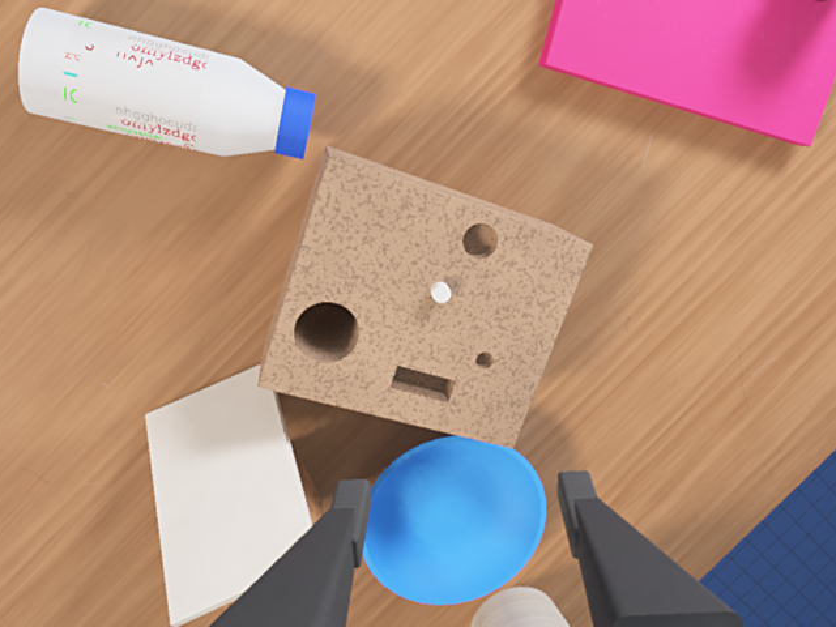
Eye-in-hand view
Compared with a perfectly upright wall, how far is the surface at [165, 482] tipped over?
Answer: 32 deg.
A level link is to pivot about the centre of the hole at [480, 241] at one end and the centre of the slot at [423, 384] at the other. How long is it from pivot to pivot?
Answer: 72 mm.
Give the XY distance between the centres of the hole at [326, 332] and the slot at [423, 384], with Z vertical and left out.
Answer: 51 mm.
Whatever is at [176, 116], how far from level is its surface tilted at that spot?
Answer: 22 deg.
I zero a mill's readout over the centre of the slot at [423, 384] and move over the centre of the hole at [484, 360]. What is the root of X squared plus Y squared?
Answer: 31 mm.
